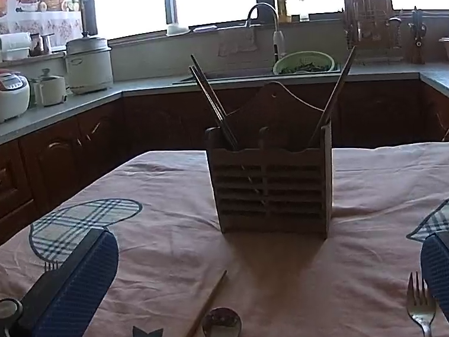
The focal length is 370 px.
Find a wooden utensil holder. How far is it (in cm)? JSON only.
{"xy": [264, 188], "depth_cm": 44.1}
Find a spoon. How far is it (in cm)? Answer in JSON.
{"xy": [221, 324], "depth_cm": 28.3}
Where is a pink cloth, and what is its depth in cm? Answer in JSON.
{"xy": [323, 305], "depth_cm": 31.2}
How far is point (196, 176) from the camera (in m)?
0.670
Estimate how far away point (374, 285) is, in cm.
33.1
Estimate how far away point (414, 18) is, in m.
1.728
